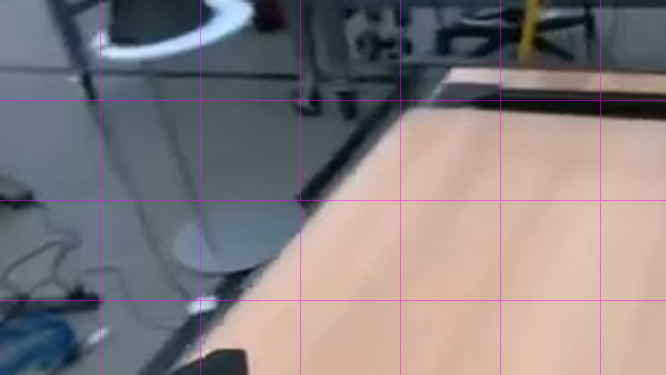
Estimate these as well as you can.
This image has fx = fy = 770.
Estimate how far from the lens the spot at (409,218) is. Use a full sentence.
The estimated depth of the spot at (409,218) from the camera is 1.3 feet.

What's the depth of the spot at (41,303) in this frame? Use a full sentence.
Relative to the camera, the spot at (41,303) sits at a depth of 7.5 feet.

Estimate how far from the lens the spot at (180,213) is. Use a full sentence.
From where the picture was taken, the spot at (180,213) is about 8.5 feet away.

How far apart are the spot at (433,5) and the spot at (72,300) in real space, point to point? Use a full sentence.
The spot at (72,300) lies at a distance from the spot at (433,5) of about 4.8 feet.

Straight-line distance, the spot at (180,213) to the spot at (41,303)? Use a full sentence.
The real-world distance between the spot at (180,213) and the spot at (41,303) is approximately 1.7 feet.

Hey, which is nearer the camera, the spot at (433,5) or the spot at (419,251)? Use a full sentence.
Comparing the spot at (433,5) with the spot at (419,251), the nearer to the camera is the spot at (419,251).

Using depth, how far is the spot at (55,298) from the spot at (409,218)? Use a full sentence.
As the crow flies, the spot at (55,298) to the spot at (409,218) is 6.9 feet.

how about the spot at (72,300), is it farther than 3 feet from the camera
Yes.

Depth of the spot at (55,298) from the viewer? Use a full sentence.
By my estimate, the spot at (55,298) is 7.5 feet from the camera.

